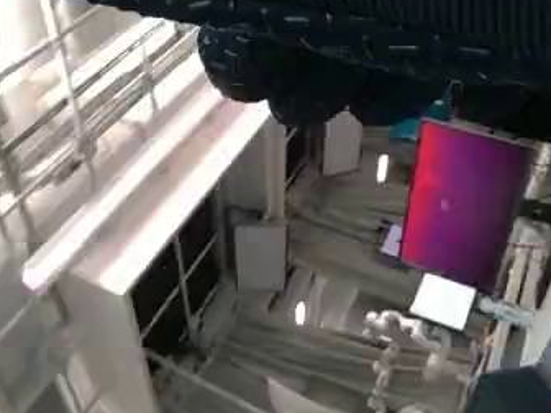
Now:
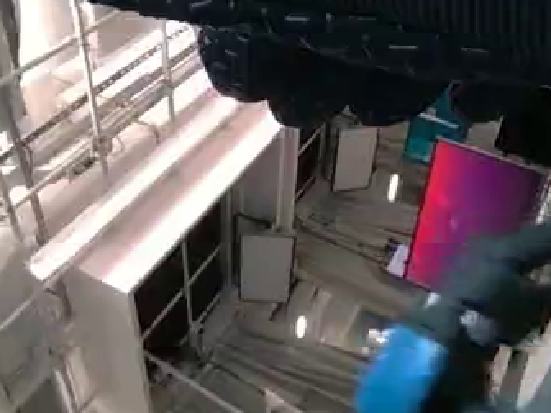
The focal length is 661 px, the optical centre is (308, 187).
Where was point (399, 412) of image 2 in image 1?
moved
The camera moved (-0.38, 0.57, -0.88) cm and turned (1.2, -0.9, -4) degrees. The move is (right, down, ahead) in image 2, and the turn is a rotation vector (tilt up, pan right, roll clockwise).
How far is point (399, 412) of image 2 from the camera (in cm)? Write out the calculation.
In image 1: it moved, so can't triangulate
Depth ≈ 28.3 cm
